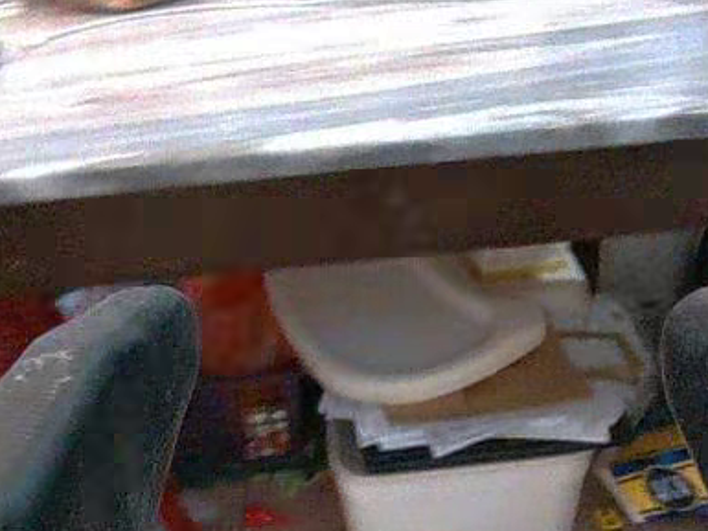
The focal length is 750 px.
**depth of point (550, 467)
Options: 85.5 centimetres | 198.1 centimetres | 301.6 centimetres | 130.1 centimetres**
85.5 centimetres

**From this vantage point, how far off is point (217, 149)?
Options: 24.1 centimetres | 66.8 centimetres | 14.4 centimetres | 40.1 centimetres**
40.1 centimetres

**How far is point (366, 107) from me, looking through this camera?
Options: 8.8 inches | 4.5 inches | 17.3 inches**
17.3 inches

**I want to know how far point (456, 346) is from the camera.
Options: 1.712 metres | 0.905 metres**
0.905 metres

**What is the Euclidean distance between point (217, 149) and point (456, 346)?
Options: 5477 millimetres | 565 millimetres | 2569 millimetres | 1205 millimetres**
565 millimetres

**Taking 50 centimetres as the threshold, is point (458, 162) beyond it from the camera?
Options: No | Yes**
No

